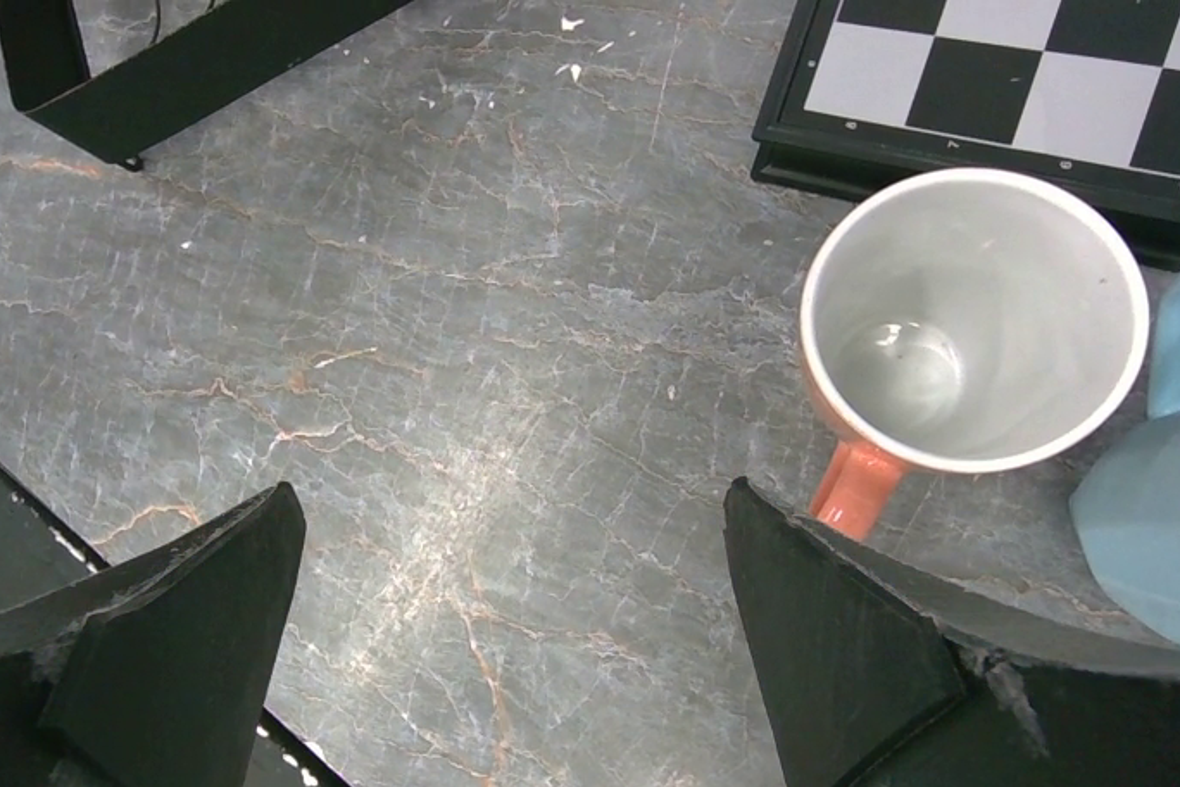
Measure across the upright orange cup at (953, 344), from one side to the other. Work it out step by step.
Real size ≈ 8.0 cm
Opposite edges: (885, 190), (1009, 469)
Size in pixels = sqrt((1009 - 885)^2 + (469 - 190)^2) = 305 px
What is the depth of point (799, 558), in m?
0.11
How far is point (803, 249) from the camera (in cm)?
30.9
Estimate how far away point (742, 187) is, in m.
0.32
